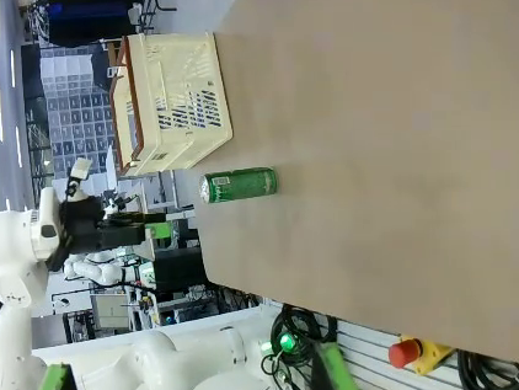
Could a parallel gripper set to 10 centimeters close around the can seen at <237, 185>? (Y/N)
Y
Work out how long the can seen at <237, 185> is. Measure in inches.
6 inches
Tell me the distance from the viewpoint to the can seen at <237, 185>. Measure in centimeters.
77 centimeters
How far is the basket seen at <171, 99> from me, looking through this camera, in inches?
37 inches
